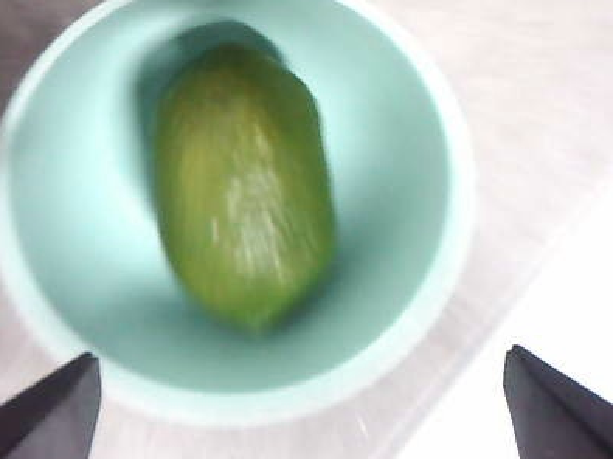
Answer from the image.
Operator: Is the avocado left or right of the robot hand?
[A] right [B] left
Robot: [B]
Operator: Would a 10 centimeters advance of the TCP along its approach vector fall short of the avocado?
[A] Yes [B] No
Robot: [B]
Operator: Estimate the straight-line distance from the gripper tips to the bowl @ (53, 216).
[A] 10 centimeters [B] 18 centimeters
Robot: [A]
